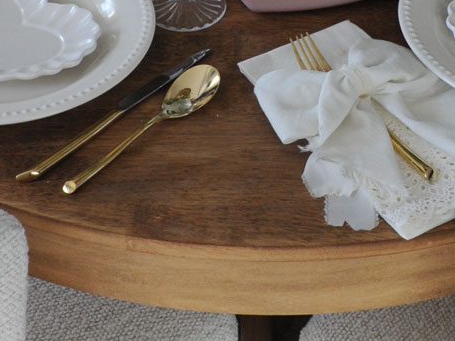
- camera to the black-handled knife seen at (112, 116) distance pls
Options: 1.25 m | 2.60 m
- 1.25 m
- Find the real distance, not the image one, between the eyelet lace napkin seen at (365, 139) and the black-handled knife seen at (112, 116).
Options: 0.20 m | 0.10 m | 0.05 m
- 0.20 m
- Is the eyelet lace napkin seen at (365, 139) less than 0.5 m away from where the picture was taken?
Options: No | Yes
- No
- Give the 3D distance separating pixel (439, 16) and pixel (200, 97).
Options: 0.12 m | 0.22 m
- 0.22 m
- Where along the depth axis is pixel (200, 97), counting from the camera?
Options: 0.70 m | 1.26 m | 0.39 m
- 1.26 m
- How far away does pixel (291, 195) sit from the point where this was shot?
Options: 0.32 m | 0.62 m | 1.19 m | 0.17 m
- 1.19 m
